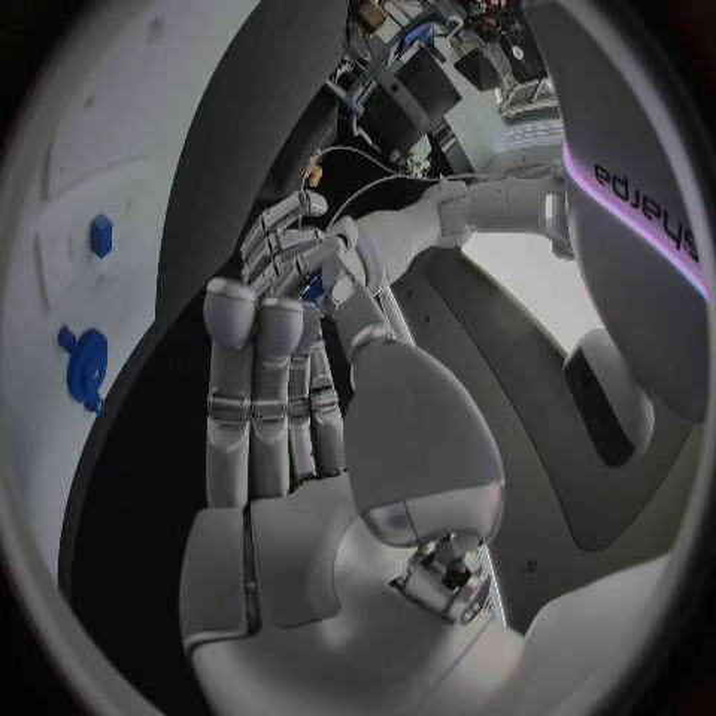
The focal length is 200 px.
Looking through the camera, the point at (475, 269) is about 1.80 metres away.
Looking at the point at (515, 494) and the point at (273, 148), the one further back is the point at (515, 494).
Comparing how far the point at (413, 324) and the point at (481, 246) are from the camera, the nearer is the point at (481, 246).
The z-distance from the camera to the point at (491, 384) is 1.40 metres.
